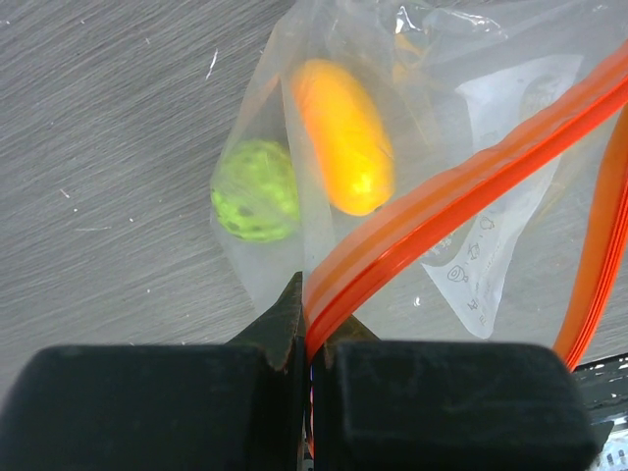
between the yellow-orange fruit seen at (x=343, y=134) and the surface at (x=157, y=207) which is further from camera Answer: The surface at (x=157, y=207).
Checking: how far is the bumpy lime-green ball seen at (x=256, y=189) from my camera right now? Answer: 12.0in.
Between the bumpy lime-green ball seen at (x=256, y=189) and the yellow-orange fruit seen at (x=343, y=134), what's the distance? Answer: 3.4in.
